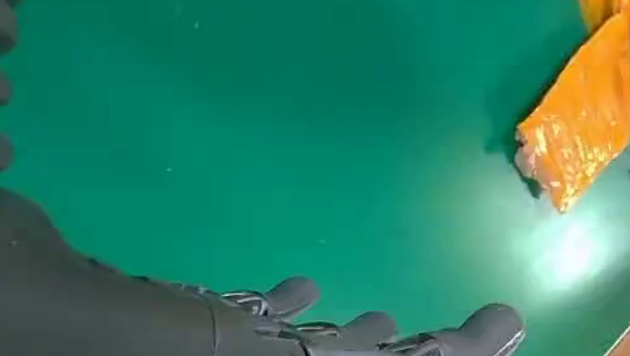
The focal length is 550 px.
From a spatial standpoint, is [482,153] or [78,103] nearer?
[78,103]

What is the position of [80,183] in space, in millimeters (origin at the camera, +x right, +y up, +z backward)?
(-102, -3, -257)

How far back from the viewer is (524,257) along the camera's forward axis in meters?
0.472

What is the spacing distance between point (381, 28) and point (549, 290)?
350 millimetres

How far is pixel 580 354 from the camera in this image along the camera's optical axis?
0.622 m

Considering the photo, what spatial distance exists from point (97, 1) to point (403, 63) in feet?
0.519

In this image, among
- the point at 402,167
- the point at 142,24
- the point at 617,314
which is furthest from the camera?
the point at 617,314

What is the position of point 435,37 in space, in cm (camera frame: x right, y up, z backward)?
(7.0, 8.1, -31.5)

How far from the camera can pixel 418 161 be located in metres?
0.354

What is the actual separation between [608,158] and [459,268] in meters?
0.154

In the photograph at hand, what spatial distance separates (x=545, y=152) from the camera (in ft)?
1.265

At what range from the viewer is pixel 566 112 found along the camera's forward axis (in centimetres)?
38.2

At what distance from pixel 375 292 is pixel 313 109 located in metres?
0.158

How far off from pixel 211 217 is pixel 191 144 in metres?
0.043

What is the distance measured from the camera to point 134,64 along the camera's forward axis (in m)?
0.246

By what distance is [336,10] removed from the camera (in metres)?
0.278

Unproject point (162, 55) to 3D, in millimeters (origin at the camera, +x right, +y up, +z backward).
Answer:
(-65, 53, -250)

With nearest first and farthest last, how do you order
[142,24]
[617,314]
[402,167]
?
[142,24] → [402,167] → [617,314]

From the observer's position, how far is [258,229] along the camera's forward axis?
1.031ft

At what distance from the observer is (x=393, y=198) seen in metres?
0.358

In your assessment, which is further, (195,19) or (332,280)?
(332,280)

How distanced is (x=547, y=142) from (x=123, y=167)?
28.3 centimetres
